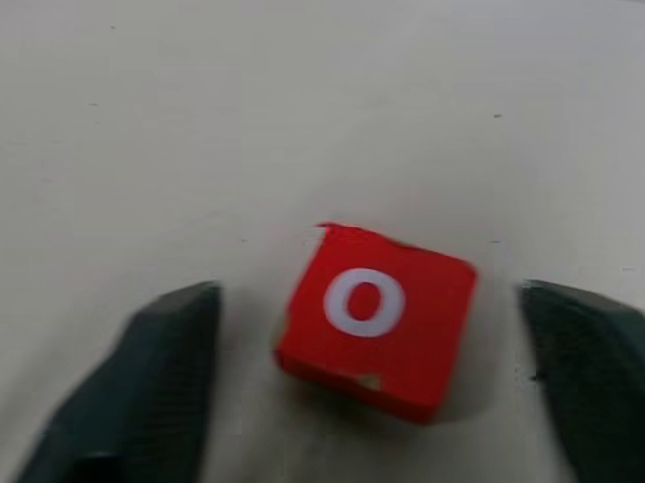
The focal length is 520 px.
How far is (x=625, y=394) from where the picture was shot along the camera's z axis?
68 millimetres

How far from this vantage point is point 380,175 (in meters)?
0.11

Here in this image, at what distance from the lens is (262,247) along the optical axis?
0.11 metres

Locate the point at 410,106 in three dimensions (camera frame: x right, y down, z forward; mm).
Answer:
(21, -33, 126)

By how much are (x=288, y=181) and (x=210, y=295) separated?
0.109ft

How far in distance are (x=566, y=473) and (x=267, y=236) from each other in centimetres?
6.8

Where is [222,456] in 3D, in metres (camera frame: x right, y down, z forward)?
(-0.016, 0.035, 0.084)

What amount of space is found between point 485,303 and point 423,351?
0.85 inches

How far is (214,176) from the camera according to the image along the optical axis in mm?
116

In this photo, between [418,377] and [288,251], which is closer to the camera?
[418,377]

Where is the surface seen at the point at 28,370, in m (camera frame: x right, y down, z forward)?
(-0.053, 0.023, 0.091)

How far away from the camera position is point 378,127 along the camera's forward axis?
0.402 ft

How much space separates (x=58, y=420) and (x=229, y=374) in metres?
0.03

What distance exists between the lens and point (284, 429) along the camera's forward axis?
3.41 inches

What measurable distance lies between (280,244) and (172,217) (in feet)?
0.08

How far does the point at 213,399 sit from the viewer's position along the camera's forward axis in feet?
0.29

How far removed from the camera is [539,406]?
0.09m

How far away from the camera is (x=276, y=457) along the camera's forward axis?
0.275ft

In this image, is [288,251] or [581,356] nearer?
[581,356]
